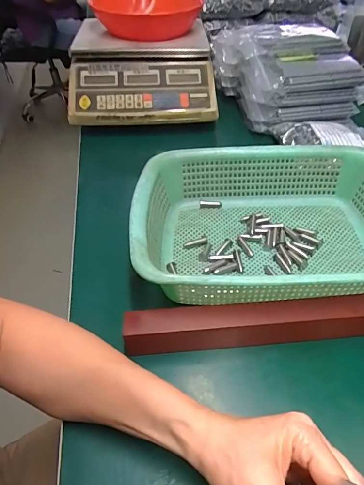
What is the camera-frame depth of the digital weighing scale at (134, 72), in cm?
69.0
